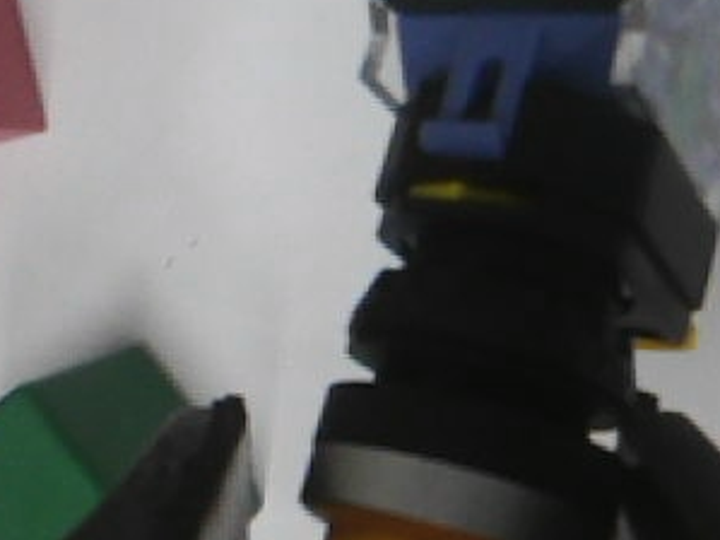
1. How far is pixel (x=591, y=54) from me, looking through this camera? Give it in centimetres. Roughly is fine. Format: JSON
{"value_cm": 11}
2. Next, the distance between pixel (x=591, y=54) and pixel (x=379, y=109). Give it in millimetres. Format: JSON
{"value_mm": 145}
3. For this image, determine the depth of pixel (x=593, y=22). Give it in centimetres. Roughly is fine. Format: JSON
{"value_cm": 11}
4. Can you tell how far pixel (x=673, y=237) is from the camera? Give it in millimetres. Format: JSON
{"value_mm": 116}
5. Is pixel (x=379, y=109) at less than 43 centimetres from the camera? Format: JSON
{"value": true}
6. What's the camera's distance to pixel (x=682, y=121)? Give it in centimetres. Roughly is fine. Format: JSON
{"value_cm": 12}
